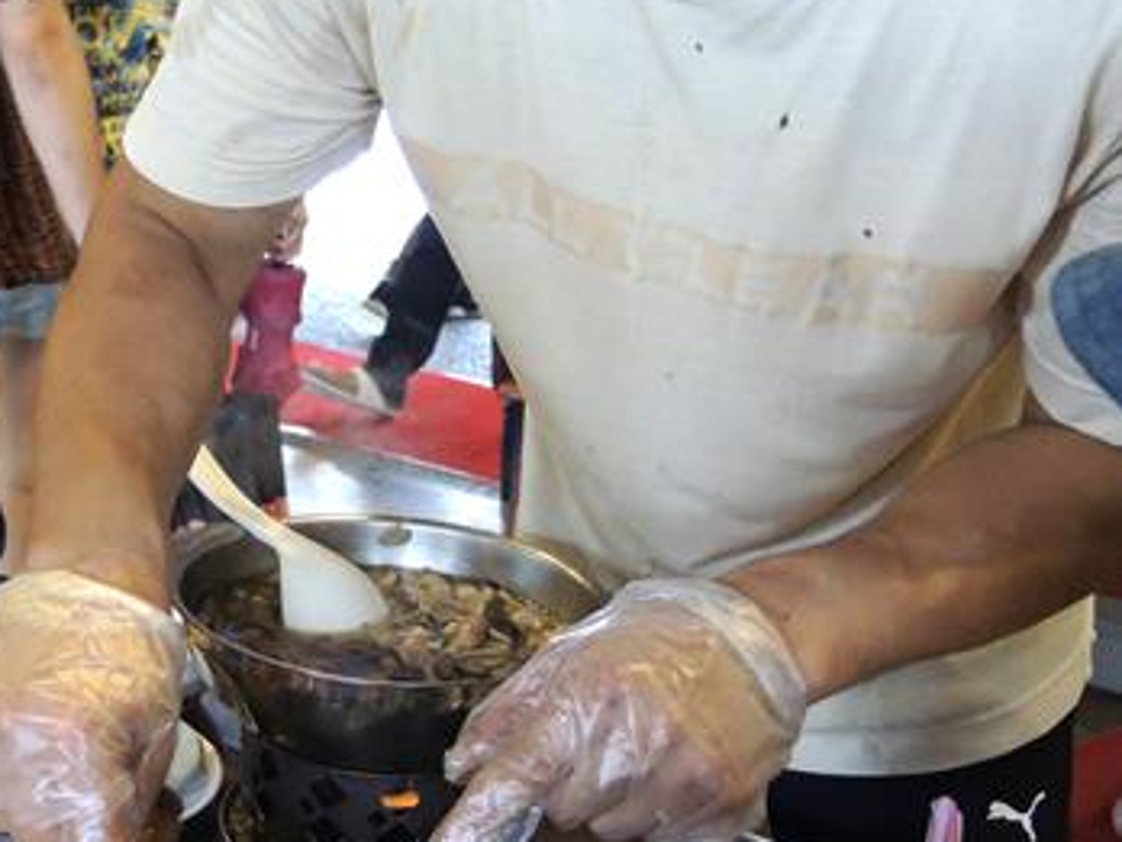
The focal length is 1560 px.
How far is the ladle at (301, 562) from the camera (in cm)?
85.7
